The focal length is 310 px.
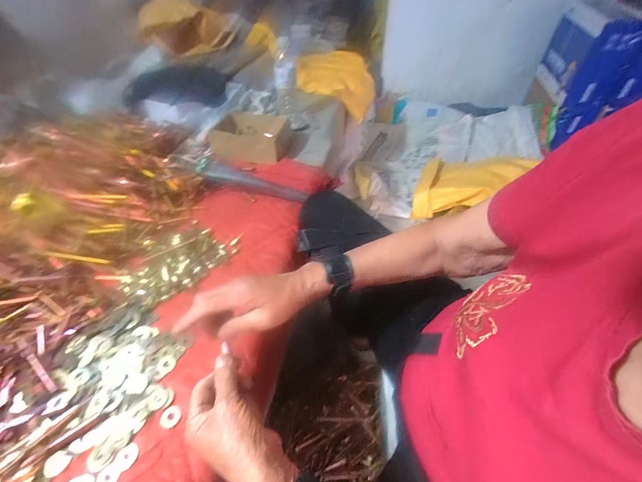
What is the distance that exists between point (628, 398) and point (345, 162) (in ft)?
3.771

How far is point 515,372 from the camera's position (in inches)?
9.22

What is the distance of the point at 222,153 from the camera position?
82.1 cm

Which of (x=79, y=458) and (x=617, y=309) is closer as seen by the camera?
(x=617, y=309)

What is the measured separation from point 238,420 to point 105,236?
45.3 cm

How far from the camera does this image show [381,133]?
5.631ft

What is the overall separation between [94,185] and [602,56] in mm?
1812

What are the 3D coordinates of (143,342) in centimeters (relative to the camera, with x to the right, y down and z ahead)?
(-24.5, 14.0, 42.0)

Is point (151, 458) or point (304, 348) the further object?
point (304, 348)

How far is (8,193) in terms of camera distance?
23.32 inches

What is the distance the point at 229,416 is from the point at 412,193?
4.103 ft

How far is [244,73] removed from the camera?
97.7cm

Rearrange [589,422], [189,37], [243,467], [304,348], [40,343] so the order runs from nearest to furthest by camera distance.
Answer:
[589,422], [243,467], [40,343], [304,348], [189,37]

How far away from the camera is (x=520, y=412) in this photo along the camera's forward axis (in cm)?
22.5

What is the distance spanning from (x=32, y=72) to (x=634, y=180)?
1.440 m

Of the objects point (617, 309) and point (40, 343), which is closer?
point (617, 309)

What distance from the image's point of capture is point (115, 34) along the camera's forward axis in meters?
1.148

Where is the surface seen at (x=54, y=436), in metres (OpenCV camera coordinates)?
(-0.299, 0.219, 0.342)

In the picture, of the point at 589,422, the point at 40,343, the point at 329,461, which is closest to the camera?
the point at 589,422

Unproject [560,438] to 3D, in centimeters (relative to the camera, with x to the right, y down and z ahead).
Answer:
(15.2, 12.5, 19.3)

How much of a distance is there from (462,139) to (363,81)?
2.175 feet

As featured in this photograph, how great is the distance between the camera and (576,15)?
3.696 feet

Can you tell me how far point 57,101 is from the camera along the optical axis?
104.2 cm
